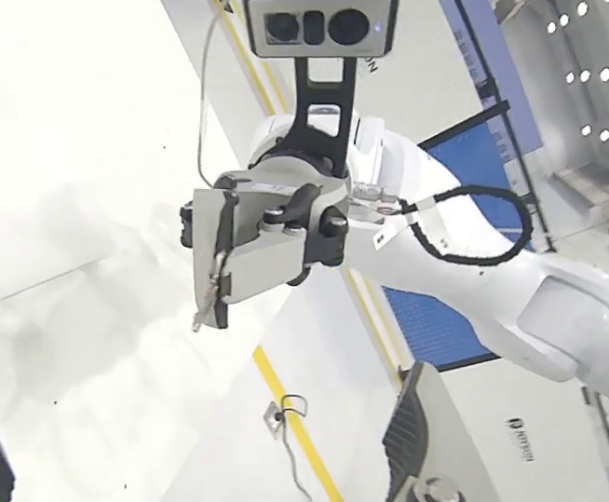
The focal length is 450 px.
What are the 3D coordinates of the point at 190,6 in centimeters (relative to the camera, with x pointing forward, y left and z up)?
(240.7, 57.4, 121.6)

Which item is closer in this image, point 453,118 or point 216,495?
point 216,495

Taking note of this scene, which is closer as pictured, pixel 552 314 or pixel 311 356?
pixel 552 314

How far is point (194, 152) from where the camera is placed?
576mm

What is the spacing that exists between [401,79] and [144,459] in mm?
2691

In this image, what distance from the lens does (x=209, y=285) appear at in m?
0.184

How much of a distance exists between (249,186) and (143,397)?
20.8cm

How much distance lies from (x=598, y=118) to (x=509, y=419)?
435.9 cm

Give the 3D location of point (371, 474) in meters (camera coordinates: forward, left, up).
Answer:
(2.561, -0.415, -1.296)

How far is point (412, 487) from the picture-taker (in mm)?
84

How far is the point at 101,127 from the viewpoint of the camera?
0.419 meters

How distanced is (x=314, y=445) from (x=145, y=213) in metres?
1.901

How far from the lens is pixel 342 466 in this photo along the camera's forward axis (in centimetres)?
225.8

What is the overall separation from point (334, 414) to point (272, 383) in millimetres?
641

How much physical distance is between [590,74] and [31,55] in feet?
22.709

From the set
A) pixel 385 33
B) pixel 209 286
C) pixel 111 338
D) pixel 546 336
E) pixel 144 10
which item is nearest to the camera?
pixel 209 286

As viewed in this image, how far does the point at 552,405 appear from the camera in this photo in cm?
320.9

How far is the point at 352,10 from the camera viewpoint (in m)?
0.212

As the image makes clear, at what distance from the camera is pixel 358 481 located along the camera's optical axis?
92.98 inches

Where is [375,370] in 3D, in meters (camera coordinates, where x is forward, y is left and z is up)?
(3.285, -0.516, -0.848)

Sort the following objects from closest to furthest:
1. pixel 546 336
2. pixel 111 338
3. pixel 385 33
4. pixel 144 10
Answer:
pixel 385 33
pixel 111 338
pixel 546 336
pixel 144 10

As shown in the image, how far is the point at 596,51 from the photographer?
5.919 m

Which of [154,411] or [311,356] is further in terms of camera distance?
[311,356]
